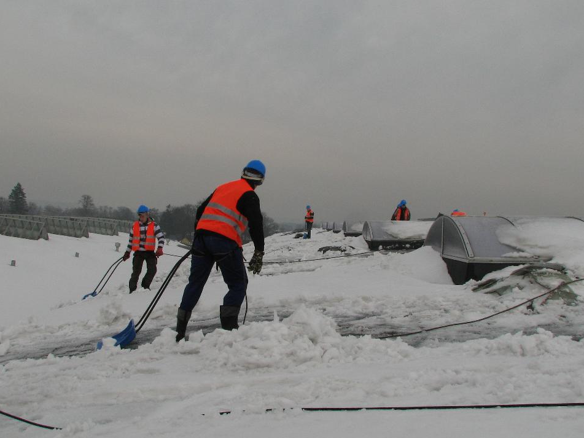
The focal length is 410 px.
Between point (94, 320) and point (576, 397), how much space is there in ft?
17.6

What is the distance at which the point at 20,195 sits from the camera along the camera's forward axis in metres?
78.9

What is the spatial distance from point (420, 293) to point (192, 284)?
10.7 feet

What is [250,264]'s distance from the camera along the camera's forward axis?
4173mm

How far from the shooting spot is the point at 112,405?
253 centimetres

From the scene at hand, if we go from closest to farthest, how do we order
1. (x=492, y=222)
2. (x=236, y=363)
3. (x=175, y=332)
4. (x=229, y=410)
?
(x=229, y=410) < (x=236, y=363) < (x=175, y=332) < (x=492, y=222)

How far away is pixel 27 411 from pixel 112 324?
304 cm

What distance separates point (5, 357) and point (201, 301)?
233cm

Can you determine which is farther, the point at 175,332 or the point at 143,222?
the point at 143,222

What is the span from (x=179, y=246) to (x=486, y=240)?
29437 millimetres

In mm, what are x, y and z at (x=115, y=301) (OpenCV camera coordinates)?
(-2460, 1158, 5751)

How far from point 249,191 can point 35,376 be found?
228 centimetres

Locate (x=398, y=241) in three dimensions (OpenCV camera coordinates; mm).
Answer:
(3639, 775, 13984)

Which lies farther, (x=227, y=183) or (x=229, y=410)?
(x=227, y=183)

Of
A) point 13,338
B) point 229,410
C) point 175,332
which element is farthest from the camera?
point 13,338

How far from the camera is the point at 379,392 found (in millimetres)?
2409

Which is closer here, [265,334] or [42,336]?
[265,334]

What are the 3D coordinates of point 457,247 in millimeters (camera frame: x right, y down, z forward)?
(2817, 480, 6973)

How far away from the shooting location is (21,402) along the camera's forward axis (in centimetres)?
267

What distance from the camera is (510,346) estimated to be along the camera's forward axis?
10.3ft

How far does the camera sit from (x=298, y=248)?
16.9 metres

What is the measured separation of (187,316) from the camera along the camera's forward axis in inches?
154

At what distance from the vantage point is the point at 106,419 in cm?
233
